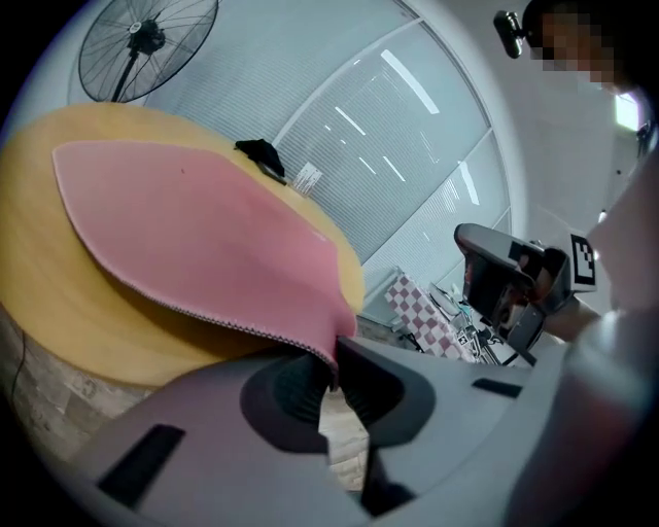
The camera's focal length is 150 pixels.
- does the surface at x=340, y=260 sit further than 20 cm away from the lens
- Yes.
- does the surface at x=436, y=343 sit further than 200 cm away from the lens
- No.
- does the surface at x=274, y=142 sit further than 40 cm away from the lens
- Yes.
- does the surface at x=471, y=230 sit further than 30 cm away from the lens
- No.
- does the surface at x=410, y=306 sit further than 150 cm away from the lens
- No.
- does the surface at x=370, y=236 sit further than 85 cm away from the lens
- Yes.
